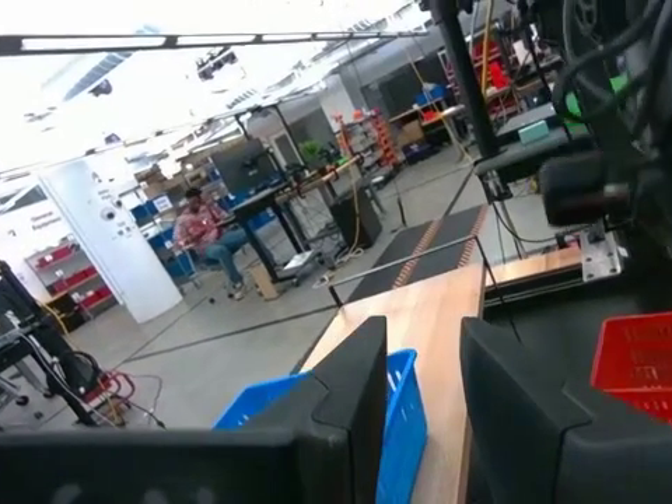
Input: I need the distance from the fingertips to the blue basket at (405,417). Answer in cm.
Output: 18.2 cm
